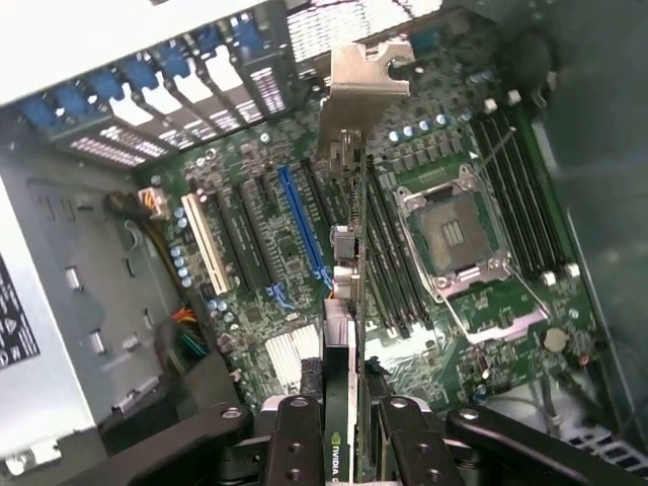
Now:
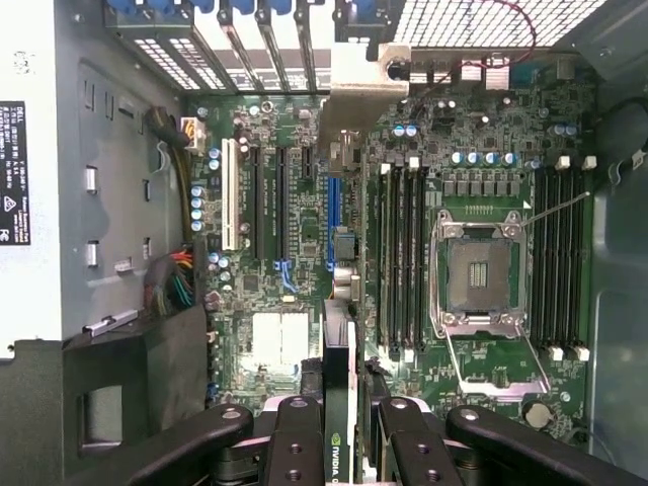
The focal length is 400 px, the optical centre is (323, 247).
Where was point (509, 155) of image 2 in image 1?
[440, 116]
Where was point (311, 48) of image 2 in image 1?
[222, 92]
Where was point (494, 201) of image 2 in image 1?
[443, 162]
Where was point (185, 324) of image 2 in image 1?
[205, 373]
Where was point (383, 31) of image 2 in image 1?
[280, 57]
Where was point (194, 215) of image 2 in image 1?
[181, 273]
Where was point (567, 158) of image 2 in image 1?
[491, 100]
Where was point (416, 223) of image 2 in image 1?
[380, 207]
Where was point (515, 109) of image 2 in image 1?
[431, 74]
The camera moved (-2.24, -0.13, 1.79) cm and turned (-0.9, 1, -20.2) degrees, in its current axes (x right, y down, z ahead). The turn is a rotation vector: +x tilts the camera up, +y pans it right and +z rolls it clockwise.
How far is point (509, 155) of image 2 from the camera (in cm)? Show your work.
In image 1: (440, 116)
Lens distortion: small
Corrected for the turn = (440, 116) rotated by (0.9, -1, 20.2) degrees = (472, 157)
Disparity in x = 472 − 509 = -37 px
Pixels from centre = 472 − 323 = 149 px
Depth = (focal length × move right − pixels from centre × move ahead) ÷ disparity = (400 × (-2.24) − 149 × 1.79) ÷ (-37) = (-896 − 266.71) ÷ (-37) = -1162.71 ÷ (-37) = 31.4 cm
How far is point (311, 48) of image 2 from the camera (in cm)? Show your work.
In image 1: (222, 92)
Lens distortion: small
Corrected for the turn = (222, 92) rotated by (0.9, -1, 20.2) degrees = (276, 57)
Disparity in x = 276 − 311 = -35 px
Pixels from centre = 276 − 323 = -47 px
Depth = (focal length × move right − pixels from centre × move ahead) ÷ disparity = (400 × (-2.24) − (-47) × 1.79) ÷ (-35) = (-896 − (-84.13)) ÷ (-35) = -811.87 ÷ (-35) = 23.2 cm
